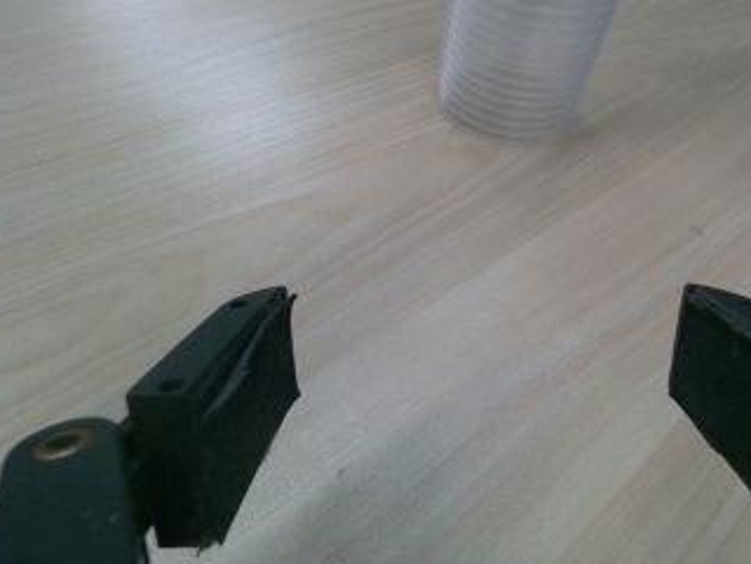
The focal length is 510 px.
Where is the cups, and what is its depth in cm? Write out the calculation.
Pixel: (522, 64)
Endpoints: (440, 70), (590, 70)
Size in pixels = 590 - 440 = 150 px
Real size: about 6.8 cm
Depth = focal length * real size / size in pixels = 510 * 6.8 / 150 = 23.1 cm
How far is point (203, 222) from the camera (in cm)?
18.8
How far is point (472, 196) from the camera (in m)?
0.21
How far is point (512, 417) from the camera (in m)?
0.16
